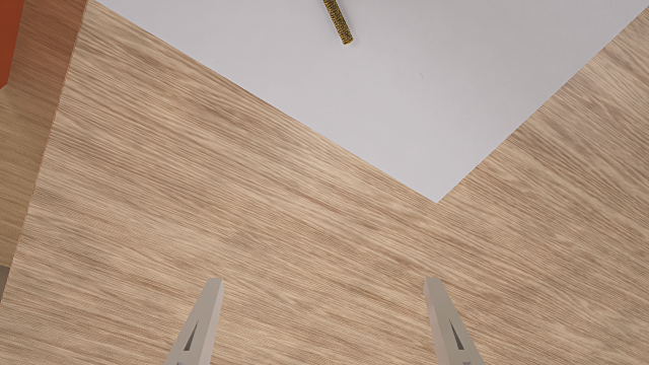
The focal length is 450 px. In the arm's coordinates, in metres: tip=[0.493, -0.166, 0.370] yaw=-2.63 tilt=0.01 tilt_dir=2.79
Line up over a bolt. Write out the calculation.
Bolt: pixel (339, 21)
Going straight down, the gripper lands at: (320, 1)
Gap right in the picture ~ 0.015 m
Gap up in the picture ~ -0.013 m
Picture right, in the arm's axes = (cos(yaw), sin(yaw)) = (cos(-2.63), sin(-2.63)) = (-0.872, -0.490)
Picture up, in the arm's axes = (-sin(yaw), cos(yaw)) = (0.490, -0.872)
Move = gap right * picture right + gap up * picture up = 0.015 * (-0.872, -0.490) + (-0.013) * (0.490, -0.872) = (-0.019, 0.004) m
New position = tip + move = (0.493, -0.166) + (-0.019, 0.004) = (0.474, -0.162) m
Distance to move = sqrt((-0.019)**2 + 0.004**2) = 0.019 m
Lined up already (within 0.02 m)? 0.019 < 0.02, so yes
